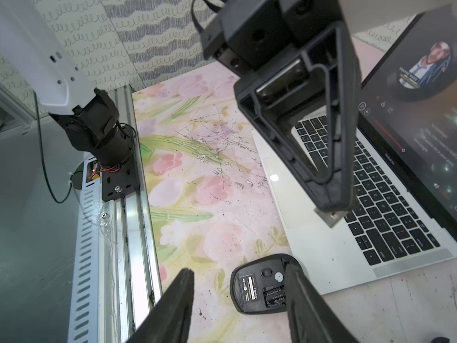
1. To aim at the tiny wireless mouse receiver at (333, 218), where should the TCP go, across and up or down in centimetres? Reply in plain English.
5.1 centimeters to the right and 1.9 centimeters up, roughly.
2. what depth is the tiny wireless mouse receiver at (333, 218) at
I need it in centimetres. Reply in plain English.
Approximately 10.3 centimeters.
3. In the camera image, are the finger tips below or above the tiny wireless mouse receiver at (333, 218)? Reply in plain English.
In the camera image, the finger tips are below the tiny wireless mouse receiver at (333, 218).
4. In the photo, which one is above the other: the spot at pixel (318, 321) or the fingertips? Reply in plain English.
In the photo, the fingertips are above the spot at pixel (318, 321).
